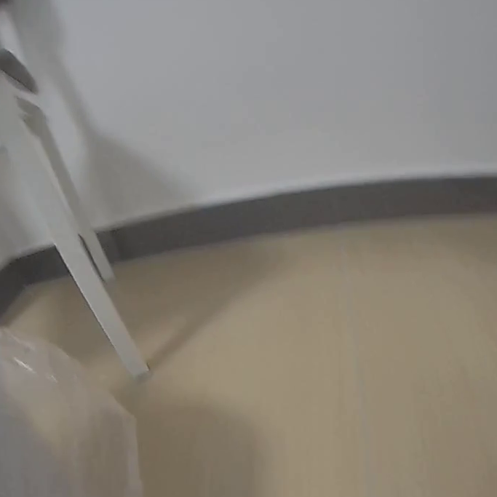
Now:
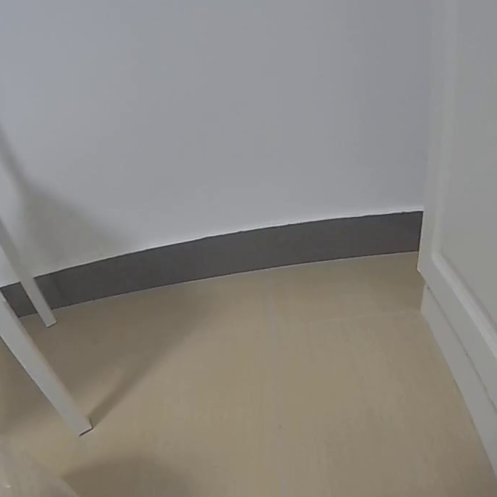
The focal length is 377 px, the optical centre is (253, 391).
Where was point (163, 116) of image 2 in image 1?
[238, 63]
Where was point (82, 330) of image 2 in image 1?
[143, 283]
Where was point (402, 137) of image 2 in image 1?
[482, 93]
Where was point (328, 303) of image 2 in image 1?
[406, 260]
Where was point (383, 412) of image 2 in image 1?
[473, 365]
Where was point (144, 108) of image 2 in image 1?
[218, 54]
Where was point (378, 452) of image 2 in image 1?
[471, 404]
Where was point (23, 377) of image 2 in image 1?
[79, 326]
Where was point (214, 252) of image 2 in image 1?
[284, 207]
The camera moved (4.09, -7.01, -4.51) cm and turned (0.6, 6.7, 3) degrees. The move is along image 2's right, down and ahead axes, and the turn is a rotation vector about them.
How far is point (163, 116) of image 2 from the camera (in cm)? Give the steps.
In image 1: (238, 63)
Lens distortion: too large to triangulate
Estimated depth ~ 55.6 cm
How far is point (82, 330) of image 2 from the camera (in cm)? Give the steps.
In image 1: (143, 283)
Lens distortion: too large to triangulate
Estimated depth ~ 75.2 cm
